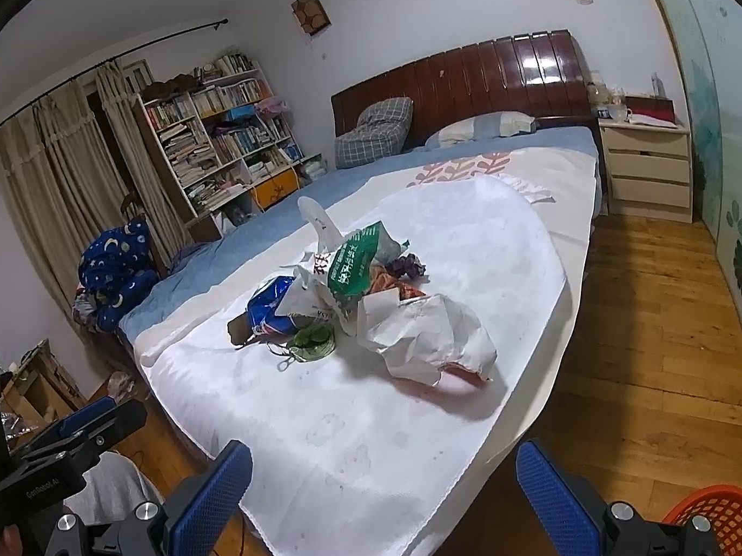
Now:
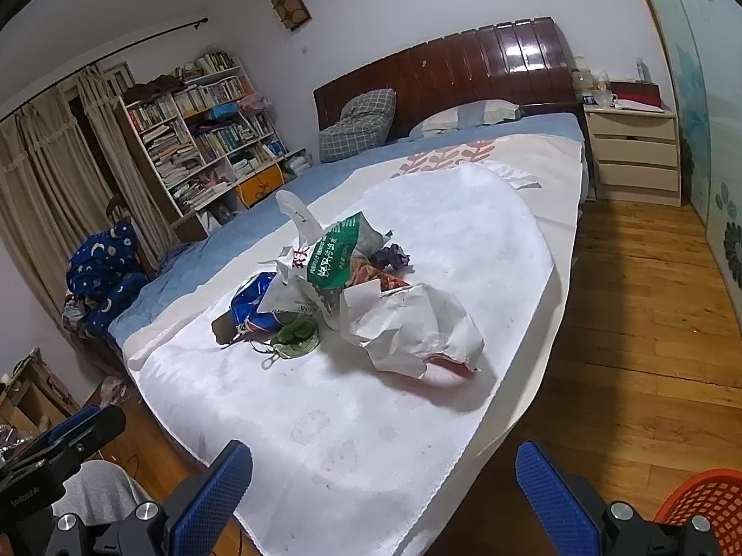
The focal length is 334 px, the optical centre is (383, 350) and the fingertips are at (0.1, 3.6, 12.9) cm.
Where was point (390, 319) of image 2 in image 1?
[407, 327]
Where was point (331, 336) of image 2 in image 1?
[347, 342]
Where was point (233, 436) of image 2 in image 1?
[239, 436]
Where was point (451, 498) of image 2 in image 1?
[460, 504]
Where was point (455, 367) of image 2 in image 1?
[468, 376]
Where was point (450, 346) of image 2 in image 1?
[465, 355]
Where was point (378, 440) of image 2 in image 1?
[392, 444]
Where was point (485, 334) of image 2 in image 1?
[498, 346]
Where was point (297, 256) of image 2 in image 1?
[318, 262]
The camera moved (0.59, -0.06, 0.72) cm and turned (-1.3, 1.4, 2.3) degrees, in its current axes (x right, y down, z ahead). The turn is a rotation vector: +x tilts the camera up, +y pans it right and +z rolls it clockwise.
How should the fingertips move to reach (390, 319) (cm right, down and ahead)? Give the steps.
Match in image 1: (407, 327)
Lens distortion: small
Corrected for the turn = (407, 327) rotated by (1.3, -1.4, -2.3) degrees = (398, 319)
Shift in x = 398 - 390 = 8 px, too small to triangulate
Depth ≈ 22.8 cm
Right of the camera = (x - centre x) * depth / focal length = (390 - 383) * 22.8 / 334 = 0.5 cm
Down from the camera = (y - centre y) * depth / focal length = (319 - 350) * 22.8 / 334 = -2.1 cm
Offset = (right, down, depth) - fingertips = (0.5, -2.1, 22.8) - (0.1, 3.6, 12.9) = (0.4, -5.7, 9.9) cm
Would closing now pinch that exact spot? no
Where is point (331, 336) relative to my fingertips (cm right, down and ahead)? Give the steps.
Match in image 1: (347, 342)
Lens distortion: small
Corrected for the turn = (347, 342) rotated by (1.3, -1.4, -2.3) degrees = (338, 336)
Shift in x = 338 - 331 = 7 px, too small to triangulate
Depth ≈ 31.3 cm
Right of the camera = (x - centre x) * depth / focal length = (331 - 383) * 31.3 / 334 = -4.9 cm
Down from the camera = (y - centre y) * depth / focal length = (336 - 350) * 31.3 / 334 = -1.3 cm
Offset = (right, down, depth) - fingertips = (-4.9, -1.3, 31.3) - (0.1, 3.6, 12.9) = (-5.0, -4.9, 18.4) cm
Would closing now pinch that exact spot? no
